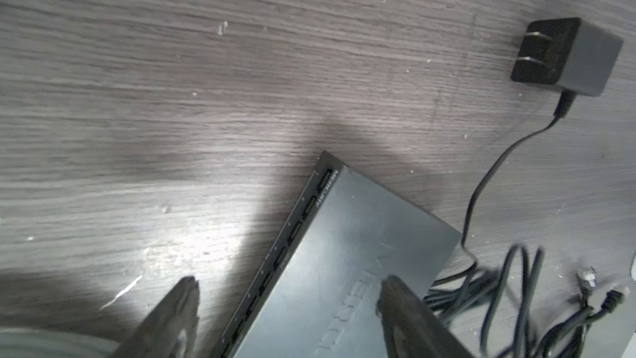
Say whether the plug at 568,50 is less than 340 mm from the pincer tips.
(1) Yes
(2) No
(1) Yes
